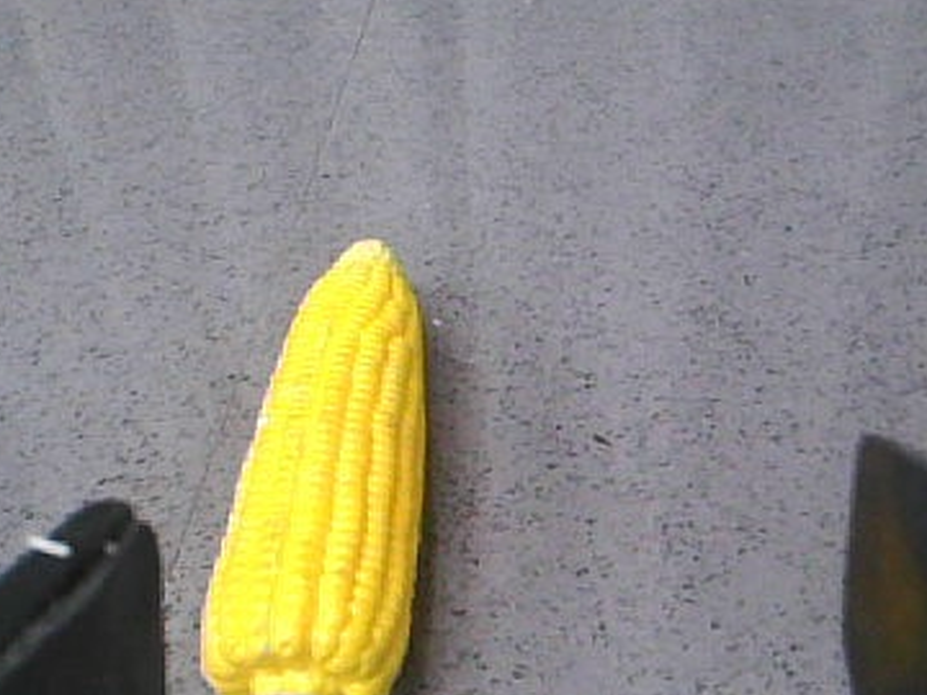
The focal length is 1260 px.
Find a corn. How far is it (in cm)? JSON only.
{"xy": [315, 572], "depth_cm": 30.9}
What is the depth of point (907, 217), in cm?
49.0
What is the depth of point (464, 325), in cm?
44.9
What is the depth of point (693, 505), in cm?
37.9
